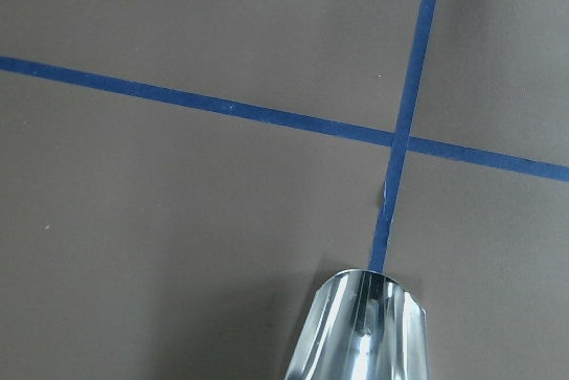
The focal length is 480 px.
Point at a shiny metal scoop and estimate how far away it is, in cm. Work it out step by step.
Pixel: (363, 340)
Opposite edges: (301, 333), (425, 333)
Apparent span = 425 - 301 = 124 px
Actual span ~ 8.1 cm
Distance = focal length * actual span / apparent span = 480 * 8.1 / 124 = 31.4 cm
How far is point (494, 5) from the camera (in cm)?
33.5
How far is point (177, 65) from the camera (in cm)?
33.6
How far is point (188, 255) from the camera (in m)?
0.329
